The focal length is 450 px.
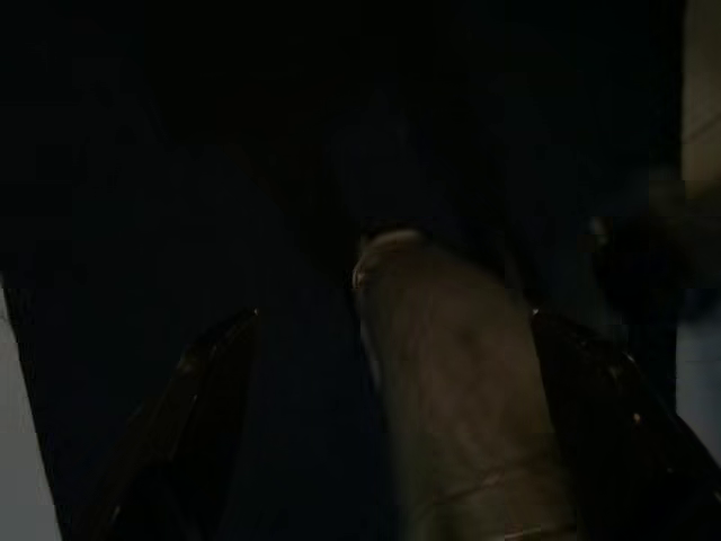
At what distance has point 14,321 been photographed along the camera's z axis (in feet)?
1.67

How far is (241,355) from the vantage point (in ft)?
0.31

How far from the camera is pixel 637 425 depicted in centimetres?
7.0

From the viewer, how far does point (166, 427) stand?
6.8cm

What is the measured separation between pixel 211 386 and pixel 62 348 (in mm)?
551

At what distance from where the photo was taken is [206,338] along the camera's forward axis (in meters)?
0.09

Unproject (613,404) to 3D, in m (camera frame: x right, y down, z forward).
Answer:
(0.041, 0.022, 0.075)

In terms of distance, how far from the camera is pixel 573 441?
0.09m

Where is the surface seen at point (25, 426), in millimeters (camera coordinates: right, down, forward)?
(-377, 172, 494)

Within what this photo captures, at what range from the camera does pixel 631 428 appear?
7.0 cm

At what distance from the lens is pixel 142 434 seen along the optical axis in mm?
68

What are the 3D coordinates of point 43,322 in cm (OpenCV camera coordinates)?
(-37.0, 5.9, 51.2)

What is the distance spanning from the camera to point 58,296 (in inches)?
20.27
